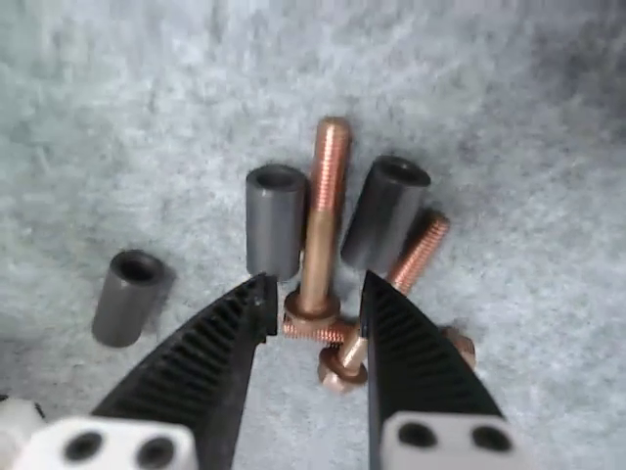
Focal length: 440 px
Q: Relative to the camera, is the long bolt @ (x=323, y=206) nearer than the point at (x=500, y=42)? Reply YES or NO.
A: NO.
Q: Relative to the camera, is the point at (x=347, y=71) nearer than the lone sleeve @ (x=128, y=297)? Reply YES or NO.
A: YES.
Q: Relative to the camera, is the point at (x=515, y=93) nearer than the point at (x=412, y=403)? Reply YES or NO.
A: NO.
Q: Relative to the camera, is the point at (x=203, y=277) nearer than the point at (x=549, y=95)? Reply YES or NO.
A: NO.
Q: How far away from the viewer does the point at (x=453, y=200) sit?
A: 0.140 m.
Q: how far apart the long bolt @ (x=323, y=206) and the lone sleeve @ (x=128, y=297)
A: 0.070 m.
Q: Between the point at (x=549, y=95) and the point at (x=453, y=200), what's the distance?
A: 0.039 m.
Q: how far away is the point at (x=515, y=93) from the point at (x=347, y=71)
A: 0.046 m.
